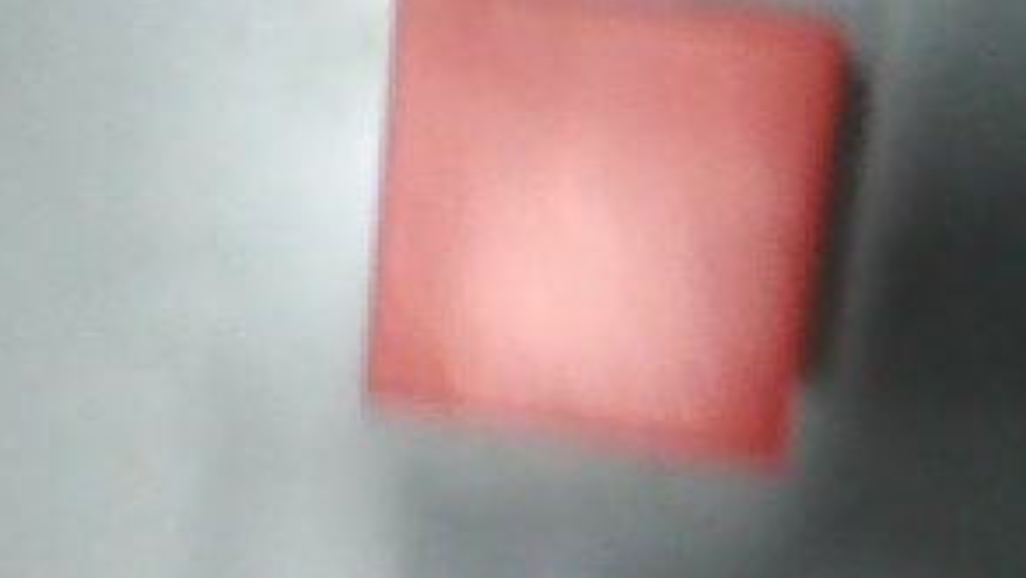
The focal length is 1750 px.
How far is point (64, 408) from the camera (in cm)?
18.0
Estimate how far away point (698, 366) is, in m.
0.141
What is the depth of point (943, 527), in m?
0.179
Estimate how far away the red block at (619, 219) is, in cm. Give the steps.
Actual size ≈ 3.5 cm
Edges: (382, 190), (816, 244)
Size in pixels = sqrt((816 - 382)^2 + (244 - 190)^2) = 437 px
Distance from the camera = focal length * actual size / size in pixels = 1750 * 3.5 / 437 = 14.0 cm
